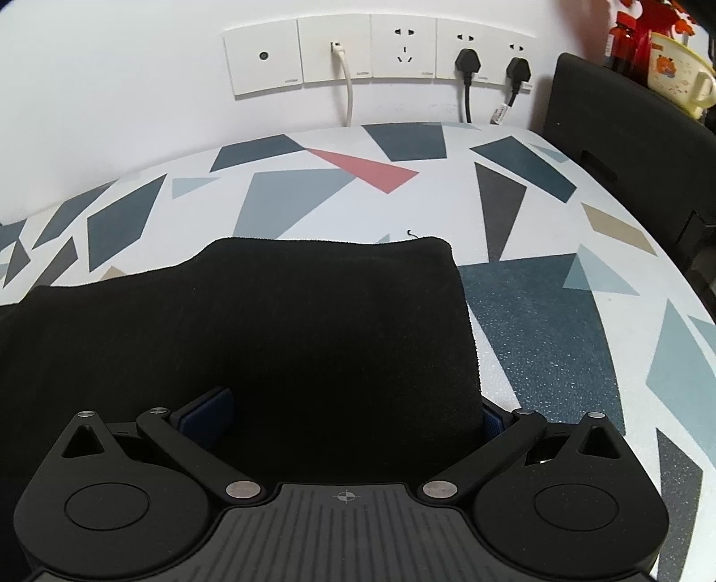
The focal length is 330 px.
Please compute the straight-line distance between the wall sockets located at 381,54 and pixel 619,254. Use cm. Just about 34.2 centimeters.
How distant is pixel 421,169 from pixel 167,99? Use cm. 31.7 centimeters
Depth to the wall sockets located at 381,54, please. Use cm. Depth: 31.6 centimeters.
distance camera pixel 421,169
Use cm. Its depth is about 29.5 centimeters.
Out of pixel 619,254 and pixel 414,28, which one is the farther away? I'd go with pixel 414,28.
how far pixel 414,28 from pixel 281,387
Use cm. I'd say 42.1 centimeters.
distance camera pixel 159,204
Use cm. 28.9 centimeters.
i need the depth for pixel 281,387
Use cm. It's about 12.9 centimeters away.
